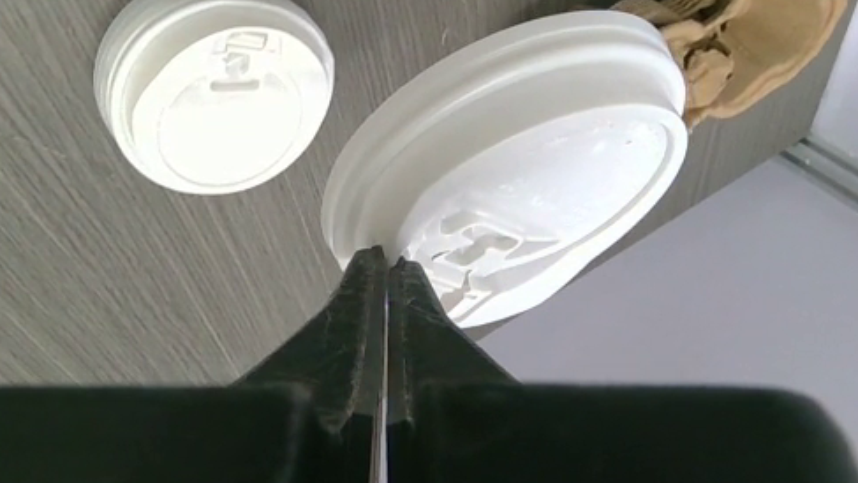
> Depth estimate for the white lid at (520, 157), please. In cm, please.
The camera is 13.2cm from the white lid at (520, 157).
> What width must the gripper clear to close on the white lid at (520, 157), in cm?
About 6.8cm.
